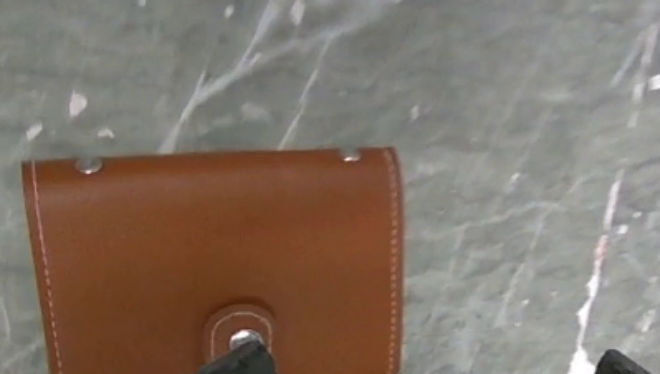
true distance the surface at (220, 186) to the surface at (351, 151) (mm) = 41
the surface at (521, 206) / the surface at (53, 28) distance (mm) = 159
the surface at (232, 75) depth from viewpoint (mm) = 224
